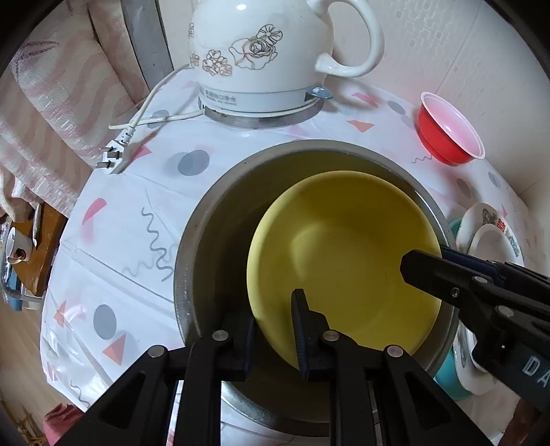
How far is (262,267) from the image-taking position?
99 millimetres

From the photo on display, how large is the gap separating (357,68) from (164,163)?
197mm

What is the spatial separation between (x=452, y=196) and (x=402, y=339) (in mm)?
192

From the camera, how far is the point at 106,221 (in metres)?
0.157

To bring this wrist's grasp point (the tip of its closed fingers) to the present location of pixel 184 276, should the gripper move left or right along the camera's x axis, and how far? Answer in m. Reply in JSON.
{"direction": "left", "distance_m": 0.043}

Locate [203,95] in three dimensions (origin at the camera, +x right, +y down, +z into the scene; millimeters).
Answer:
(-75, -153, 179)

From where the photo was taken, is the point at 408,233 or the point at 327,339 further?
the point at 408,233

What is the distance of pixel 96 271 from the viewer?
14.1cm

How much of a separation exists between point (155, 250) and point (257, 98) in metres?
0.159

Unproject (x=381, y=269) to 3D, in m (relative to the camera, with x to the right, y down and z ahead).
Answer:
(0.075, 0.022, 0.131)

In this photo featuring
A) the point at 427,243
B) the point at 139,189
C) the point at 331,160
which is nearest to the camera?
the point at 427,243

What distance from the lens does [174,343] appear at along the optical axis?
0.420 feet

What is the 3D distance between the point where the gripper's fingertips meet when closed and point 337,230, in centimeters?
5.9

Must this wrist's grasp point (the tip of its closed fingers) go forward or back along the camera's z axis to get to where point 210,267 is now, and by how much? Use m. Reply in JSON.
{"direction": "back", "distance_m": 0.023}

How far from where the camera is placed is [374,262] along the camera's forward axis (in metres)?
0.134

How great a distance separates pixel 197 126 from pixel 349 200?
0.176 meters

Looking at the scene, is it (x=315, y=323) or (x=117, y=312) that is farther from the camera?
(x=117, y=312)

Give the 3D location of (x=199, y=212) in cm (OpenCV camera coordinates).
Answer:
(-3.9, -1.3, 10.7)

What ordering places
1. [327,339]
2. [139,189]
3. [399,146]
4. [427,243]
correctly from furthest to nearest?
[399,146] > [139,189] > [427,243] > [327,339]

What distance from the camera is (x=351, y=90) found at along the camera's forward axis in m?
0.226

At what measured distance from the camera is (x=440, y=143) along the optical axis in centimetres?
16.9

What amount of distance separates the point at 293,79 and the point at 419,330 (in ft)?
0.691

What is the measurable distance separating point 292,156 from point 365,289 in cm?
9.9

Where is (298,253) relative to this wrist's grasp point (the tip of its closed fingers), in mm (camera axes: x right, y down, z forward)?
(16, -25, 2)

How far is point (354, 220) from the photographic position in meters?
0.134

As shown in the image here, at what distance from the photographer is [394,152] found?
19.0 centimetres
